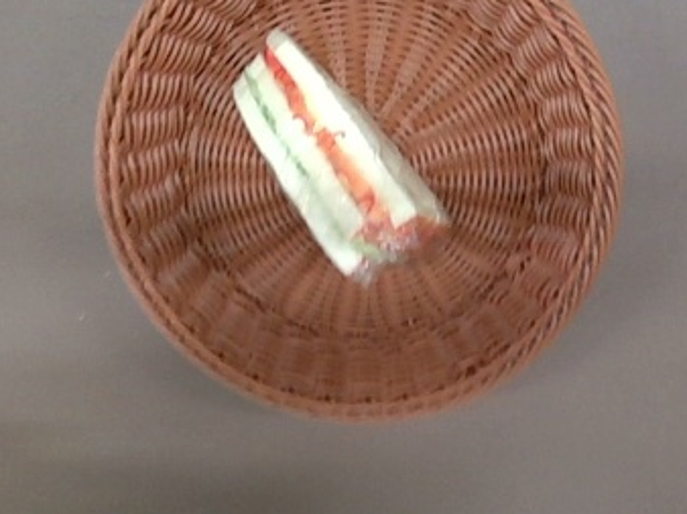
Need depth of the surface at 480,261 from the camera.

Roughly 19.4 in.

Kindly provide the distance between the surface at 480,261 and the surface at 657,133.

Approximately 5.3 in.

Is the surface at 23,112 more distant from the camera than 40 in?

No

